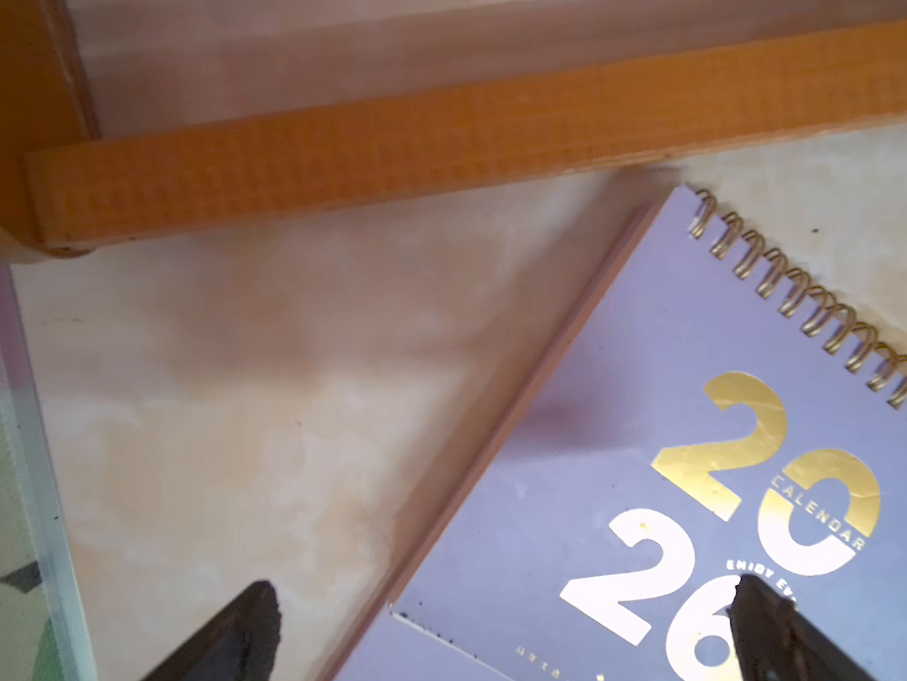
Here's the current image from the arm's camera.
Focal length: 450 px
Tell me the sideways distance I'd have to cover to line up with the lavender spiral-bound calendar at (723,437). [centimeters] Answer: 6.4 cm right
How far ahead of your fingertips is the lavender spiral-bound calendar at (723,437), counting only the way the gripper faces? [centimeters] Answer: 4.1 cm
